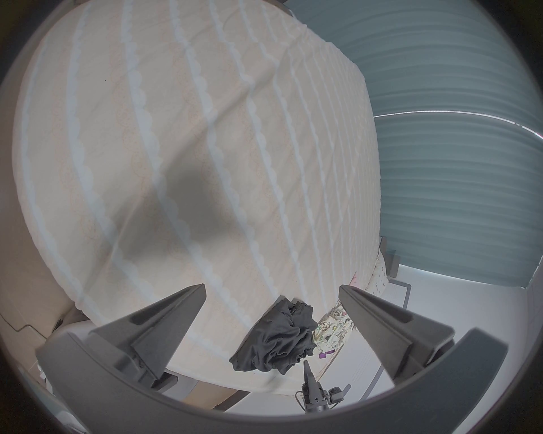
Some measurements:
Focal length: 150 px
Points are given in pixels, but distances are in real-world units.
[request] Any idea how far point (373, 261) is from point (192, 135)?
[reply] Approximately 143.6 cm.
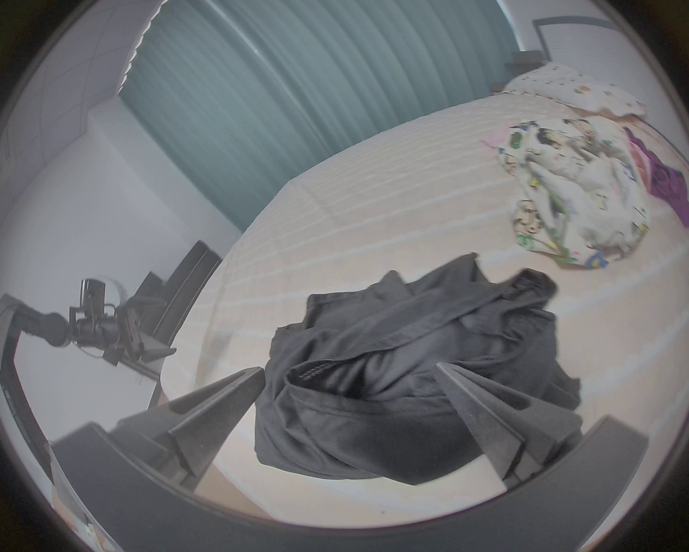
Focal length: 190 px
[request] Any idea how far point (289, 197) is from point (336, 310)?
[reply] Approximately 81.9 cm.
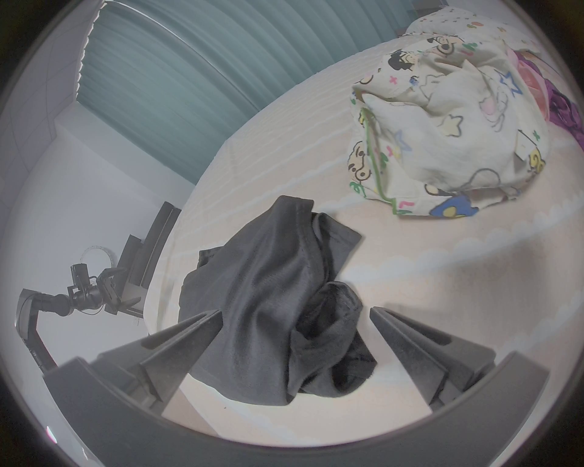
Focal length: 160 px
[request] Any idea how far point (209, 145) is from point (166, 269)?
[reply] Approximately 166.3 cm.
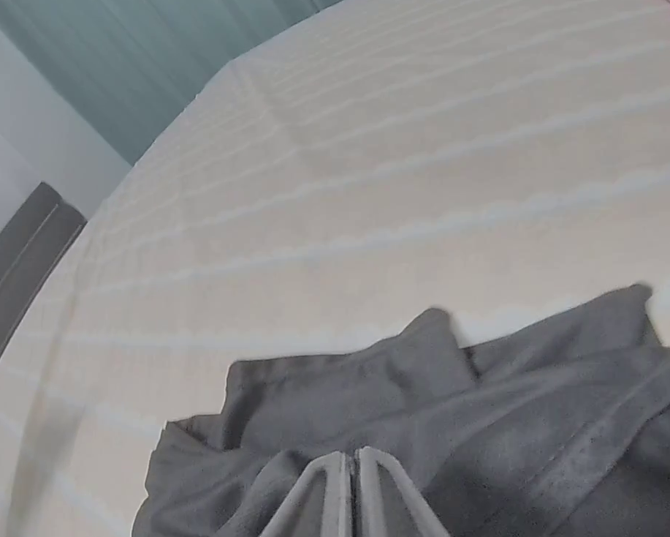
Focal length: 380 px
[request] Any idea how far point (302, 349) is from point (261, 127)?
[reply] Approximately 40.0 cm.
